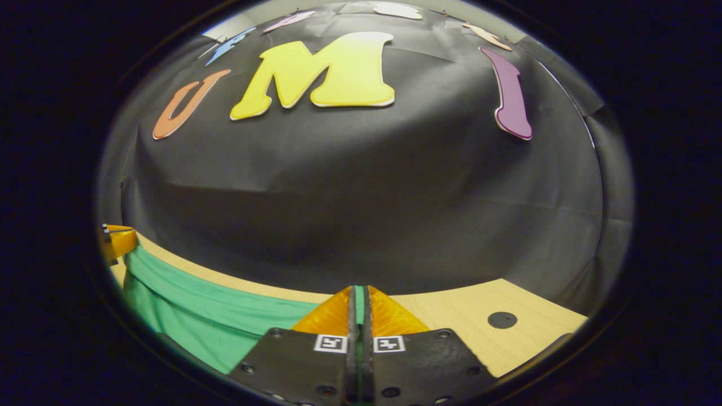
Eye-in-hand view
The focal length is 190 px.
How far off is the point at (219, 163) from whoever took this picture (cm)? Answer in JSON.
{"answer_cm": 25.2}

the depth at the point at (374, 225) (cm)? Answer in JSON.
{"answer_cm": 27.6}

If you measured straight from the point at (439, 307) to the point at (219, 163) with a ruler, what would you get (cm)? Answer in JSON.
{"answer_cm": 48.9}

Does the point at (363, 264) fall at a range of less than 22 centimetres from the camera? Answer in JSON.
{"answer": false}

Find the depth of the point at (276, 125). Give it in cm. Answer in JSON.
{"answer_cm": 25.3}

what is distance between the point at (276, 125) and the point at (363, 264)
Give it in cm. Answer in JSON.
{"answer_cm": 30.8}

